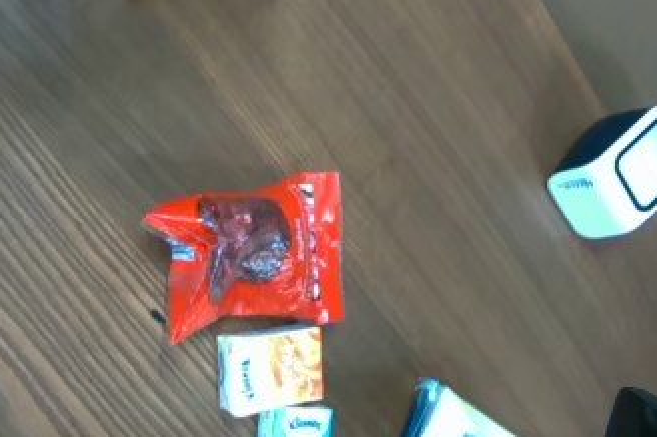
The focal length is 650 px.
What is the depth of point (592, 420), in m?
0.658
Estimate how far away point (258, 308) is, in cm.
44.7
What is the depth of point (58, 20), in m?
0.421
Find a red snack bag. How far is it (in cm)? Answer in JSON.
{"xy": [256, 242], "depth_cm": 42.6}
